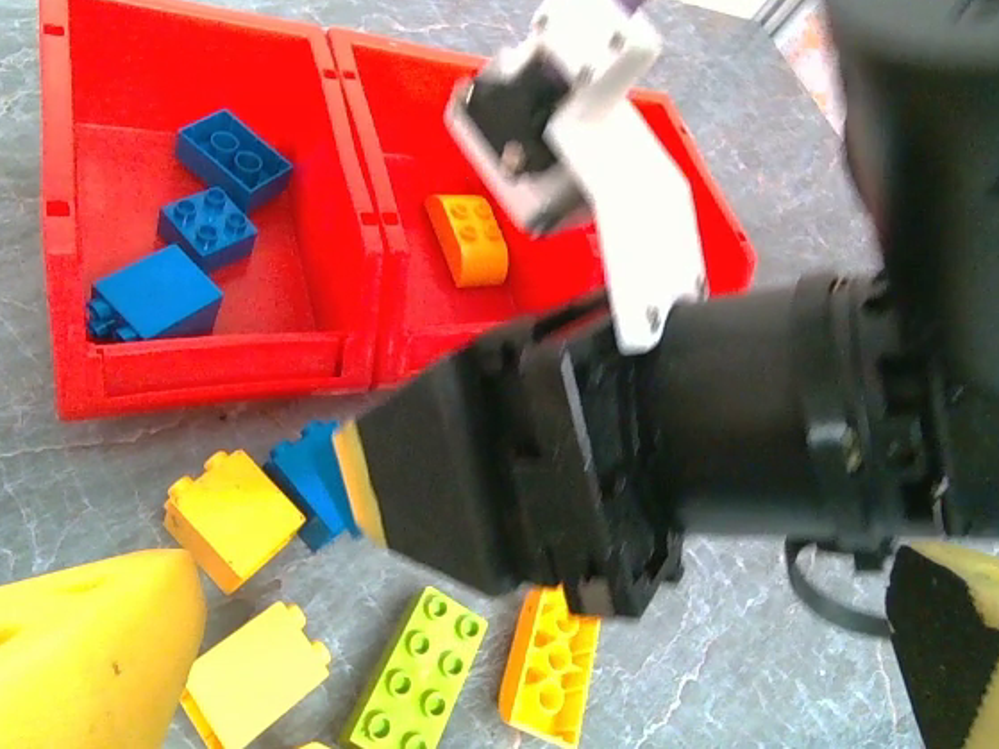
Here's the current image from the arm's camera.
[request] After applying np.flipud to the image, which would appear lower, the yellow brick seen at (231,517) or the lime green brick seen at (406,705)?
[reply] The yellow brick.
[request] If columns are counted from the image's right edge, is the yellow brick seen at (231,517)'s column number minus the orange-yellow brick seen at (545,681)'s positive or negative?
[reply] Positive.
[request] To swap the yellow brick seen at (231,517) and the orange-yellow brick seen at (545,681), which way should someone at the camera slide the yellow brick seen at (231,517), right or left?
[reply] Right.
[request] From the camera's perspective, if the gripper moves sideways to knock the lime green brick seen at (406,705) aside, is the gripper side farthest from the lime green brick seen at (406,705) its right or left?
[reply] Right.
